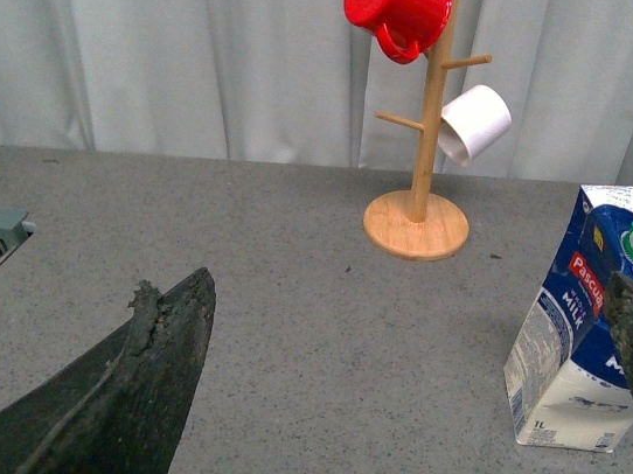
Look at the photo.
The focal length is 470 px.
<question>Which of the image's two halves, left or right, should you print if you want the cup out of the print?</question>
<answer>Left.</answer>
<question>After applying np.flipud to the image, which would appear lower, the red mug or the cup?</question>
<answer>The red mug.</answer>
